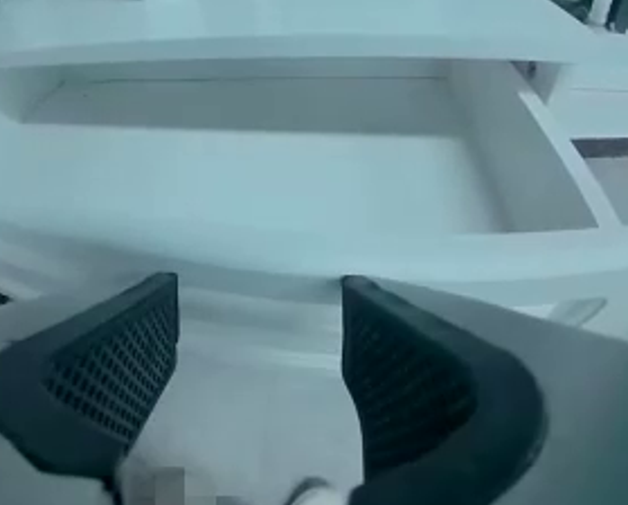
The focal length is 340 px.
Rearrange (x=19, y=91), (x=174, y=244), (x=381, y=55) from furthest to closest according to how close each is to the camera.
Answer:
1. (x=19, y=91)
2. (x=381, y=55)
3. (x=174, y=244)

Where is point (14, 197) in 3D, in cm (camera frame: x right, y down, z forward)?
(-28.7, -2.9, 26.0)

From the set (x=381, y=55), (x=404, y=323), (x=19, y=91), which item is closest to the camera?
(x=404, y=323)

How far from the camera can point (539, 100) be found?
20.4 cm

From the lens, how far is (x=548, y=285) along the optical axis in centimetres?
13.5

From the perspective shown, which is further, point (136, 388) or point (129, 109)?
point (129, 109)

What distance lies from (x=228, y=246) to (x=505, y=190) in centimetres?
21.6

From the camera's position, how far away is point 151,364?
104mm

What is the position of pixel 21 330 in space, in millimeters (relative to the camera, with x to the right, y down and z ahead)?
(-64, 23, 65)

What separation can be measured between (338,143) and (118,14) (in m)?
0.23

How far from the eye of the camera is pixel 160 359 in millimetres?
110

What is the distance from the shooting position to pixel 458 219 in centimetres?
25.5

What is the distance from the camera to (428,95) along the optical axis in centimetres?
33.2

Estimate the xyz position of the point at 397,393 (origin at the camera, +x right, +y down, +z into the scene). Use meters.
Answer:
(0.022, 0.038, 0.096)

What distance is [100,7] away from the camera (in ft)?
0.71

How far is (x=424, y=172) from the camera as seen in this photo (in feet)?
0.92

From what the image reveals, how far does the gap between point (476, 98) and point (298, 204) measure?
189 mm

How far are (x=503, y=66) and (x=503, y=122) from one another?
0.149 feet

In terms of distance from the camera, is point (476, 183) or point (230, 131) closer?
point (476, 183)

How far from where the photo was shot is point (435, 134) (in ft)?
0.99

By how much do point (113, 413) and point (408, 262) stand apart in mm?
104

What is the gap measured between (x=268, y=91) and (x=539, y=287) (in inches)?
12.34

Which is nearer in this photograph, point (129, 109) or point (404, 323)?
point (404, 323)
